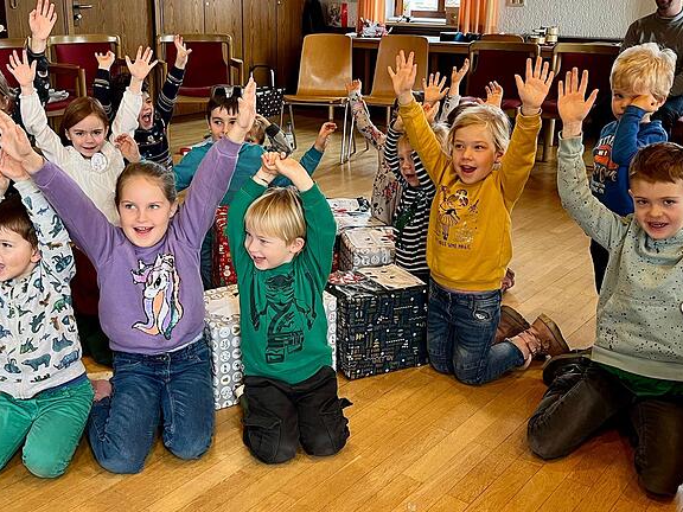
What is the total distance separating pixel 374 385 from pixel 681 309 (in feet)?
3.23

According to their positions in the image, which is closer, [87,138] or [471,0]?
[87,138]

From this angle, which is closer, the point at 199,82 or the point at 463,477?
the point at 463,477

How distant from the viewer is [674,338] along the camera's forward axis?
2.19 m

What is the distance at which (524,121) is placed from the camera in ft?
7.73

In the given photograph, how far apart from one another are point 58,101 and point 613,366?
4.27m

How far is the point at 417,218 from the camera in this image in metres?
2.97

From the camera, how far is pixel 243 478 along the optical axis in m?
2.19

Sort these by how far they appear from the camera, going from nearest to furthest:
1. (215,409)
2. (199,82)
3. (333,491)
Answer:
1. (333,491)
2. (215,409)
3. (199,82)

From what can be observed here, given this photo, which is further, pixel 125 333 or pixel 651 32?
pixel 651 32

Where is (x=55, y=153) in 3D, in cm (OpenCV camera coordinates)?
(-91, -33, 272)

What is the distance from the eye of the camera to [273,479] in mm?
2182

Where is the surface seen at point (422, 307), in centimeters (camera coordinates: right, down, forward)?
(27, 17, 279)

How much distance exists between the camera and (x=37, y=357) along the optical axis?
2236 millimetres

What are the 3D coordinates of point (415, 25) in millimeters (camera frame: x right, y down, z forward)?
(743, -2311, 8498)

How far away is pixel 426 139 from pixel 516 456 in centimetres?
103

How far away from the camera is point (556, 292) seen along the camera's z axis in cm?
356

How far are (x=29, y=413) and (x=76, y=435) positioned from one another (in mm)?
140

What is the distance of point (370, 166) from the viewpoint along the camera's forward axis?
6091 millimetres

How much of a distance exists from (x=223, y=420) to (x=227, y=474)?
313 mm

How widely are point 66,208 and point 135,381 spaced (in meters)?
0.50

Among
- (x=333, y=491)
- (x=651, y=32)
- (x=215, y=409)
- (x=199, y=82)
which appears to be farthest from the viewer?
(x=199, y=82)

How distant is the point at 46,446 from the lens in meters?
2.15
